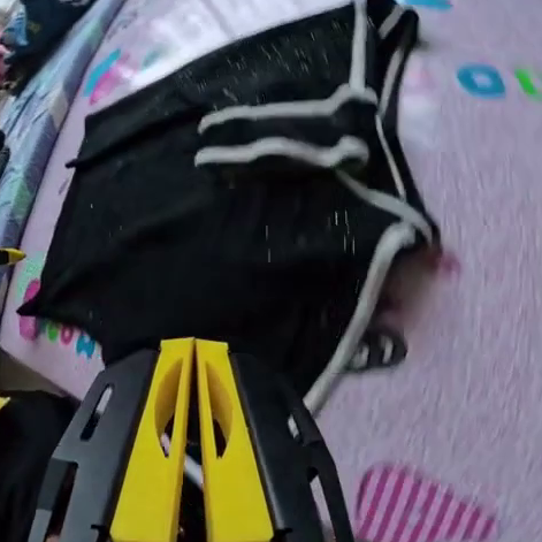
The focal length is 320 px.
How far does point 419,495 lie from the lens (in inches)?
6.30

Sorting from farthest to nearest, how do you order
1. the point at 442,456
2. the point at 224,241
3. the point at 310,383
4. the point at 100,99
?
the point at 100,99
the point at 224,241
the point at 310,383
the point at 442,456

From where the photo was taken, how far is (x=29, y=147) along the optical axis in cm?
60.4

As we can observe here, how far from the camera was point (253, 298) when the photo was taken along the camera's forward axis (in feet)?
0.836

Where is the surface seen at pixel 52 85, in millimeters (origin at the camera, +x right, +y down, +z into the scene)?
(-517, -521, 675)

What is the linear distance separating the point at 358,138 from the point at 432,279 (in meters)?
0.119

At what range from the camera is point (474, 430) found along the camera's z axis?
0.160 metres

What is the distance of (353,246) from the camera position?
225 mm

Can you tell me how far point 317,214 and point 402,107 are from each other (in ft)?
0.378

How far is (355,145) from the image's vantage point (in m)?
0.247

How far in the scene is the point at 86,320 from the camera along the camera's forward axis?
35.0 cm

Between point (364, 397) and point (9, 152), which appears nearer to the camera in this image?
point (364, 397)

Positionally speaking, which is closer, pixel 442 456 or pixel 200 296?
pixel 442 456

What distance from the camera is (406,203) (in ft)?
0.729

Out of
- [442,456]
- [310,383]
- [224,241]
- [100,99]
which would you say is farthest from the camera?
[100,99]

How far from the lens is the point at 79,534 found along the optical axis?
0.041 m

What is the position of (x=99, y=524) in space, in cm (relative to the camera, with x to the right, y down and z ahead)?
(-3.2, 4.9, 4.5)

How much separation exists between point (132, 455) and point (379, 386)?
16.9cm

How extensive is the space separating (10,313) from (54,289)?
0.800ft

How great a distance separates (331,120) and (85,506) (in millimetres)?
287

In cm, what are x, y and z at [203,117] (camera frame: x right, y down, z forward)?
(-6.7, -17.3, 35.0)

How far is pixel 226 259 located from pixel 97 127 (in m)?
0.425

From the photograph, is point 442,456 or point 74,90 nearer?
point 442,456
